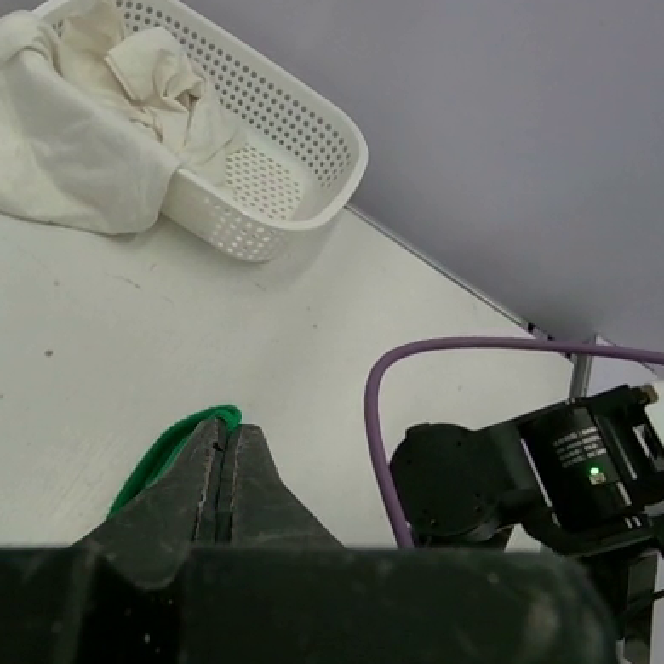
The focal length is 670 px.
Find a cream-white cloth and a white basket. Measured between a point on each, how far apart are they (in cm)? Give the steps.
Cream-white cloth: pixel (74, 120), depth ≈ 60.5 cm
White basket: pixel (297, 169), depth ≈ 79.5 cm
Gap in the image plane ≈ 21.4 cm
Depth gap = 79.5 - 60.5 = 19.0 cm
Total distance = sqrt(gap in the image plane^2 + depth gap^2) = sqrt(21.4^2 + 19.0^2) = 28.6 cm
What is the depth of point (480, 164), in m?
0.763
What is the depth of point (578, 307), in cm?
83.2
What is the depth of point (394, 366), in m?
0.700
